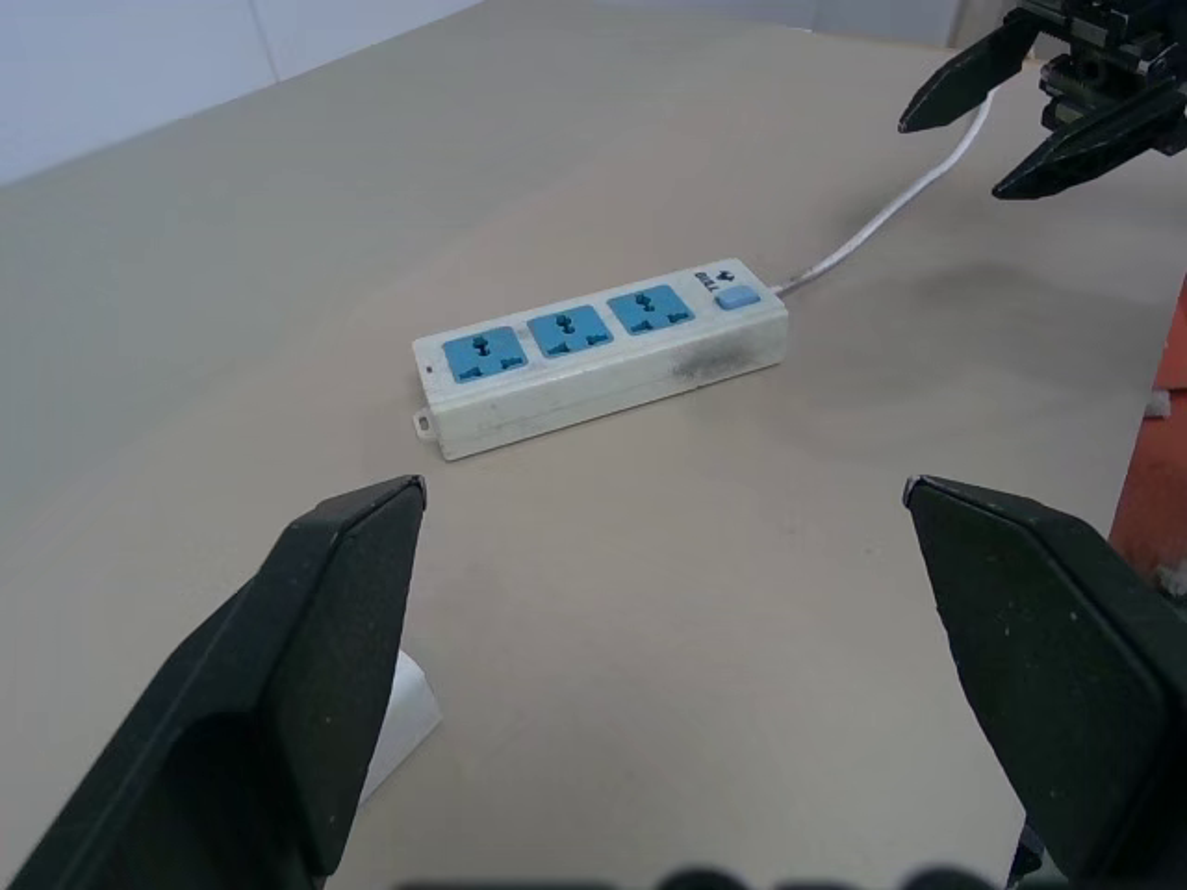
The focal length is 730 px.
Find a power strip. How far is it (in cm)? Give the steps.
Pixel: (522, 375)
Edges: (428, 401), (785, 307)
Apparent size = √((785 - 428)² + (401 - 307)²) = 369 px
True size ≈ 17.1 cm
Distance from the camera = focal length · true size / apparent size = 730 · 17.1 / 369 = 33.8 cm
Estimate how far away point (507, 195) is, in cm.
51.9
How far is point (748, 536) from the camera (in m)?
0.292
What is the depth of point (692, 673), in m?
0.251
